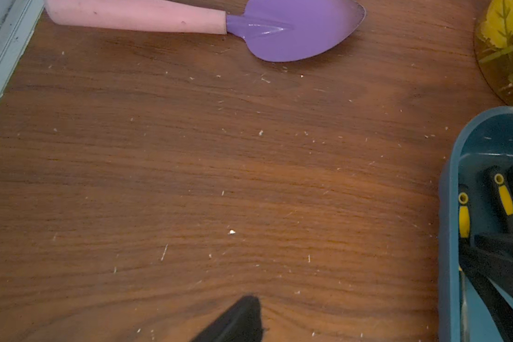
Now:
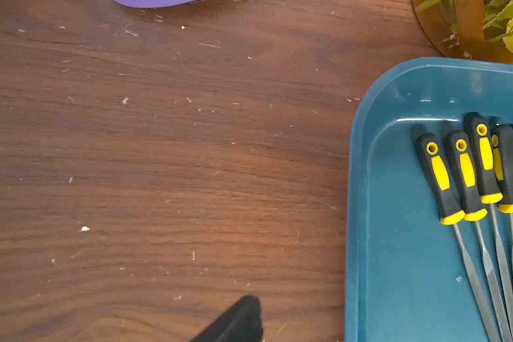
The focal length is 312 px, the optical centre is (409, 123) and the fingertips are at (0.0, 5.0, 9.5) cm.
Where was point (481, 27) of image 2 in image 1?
out of view
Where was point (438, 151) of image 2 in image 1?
[503, 181]
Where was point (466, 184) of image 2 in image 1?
out of view
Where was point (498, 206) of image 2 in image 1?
out of view
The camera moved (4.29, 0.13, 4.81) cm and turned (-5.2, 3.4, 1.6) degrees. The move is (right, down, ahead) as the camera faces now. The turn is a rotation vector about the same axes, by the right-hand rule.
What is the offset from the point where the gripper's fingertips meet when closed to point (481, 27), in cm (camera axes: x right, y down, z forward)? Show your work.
Match in image 1: out of view, so can't triangulate
Depth ≈ 22.9 cm
Right of the camera ≈ 5.3 cm
Down from the camera ≈ -6.7 cm
From the fingertips = (right, down, depth) - fingertips = (5.3, -6.7, 22.9) - (0.0, 5.0, 9.5) = (5.3, -11.7, 13.4) cm
If I closed now, would that point be between the fingertips? no
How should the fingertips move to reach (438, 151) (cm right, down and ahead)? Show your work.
Match in image 1: (503, 181)
Lens distortion: small
With the camera's turn undone = (503, 181) rotated by (5.2, -3.4, -1.6) degrees = (483, 149)
Disparity in x = 483 - 438 = 45 px
Pixels from centre = 483 - 409 = 74 px
Depth = (focal length * move right - pixels from centre * move ahead) / disparity = (312 * 4.29 - 74 * 4.81) / 45 = (1338.48 - 355.94) / 45 = 982.54 / 45 = 21.8 cm
Right of the camera ≈ 2.0 cm
Down from the camera ≈ 1.8 cm
From the fingertips = (right, down, depth) - fingertips = (2.0, 1.8, 21.8) - (0.0, 5.0, 9.5) = (2.0, -3.2, 12.3) cm
If I closed now, would that point be between the fingertips? no
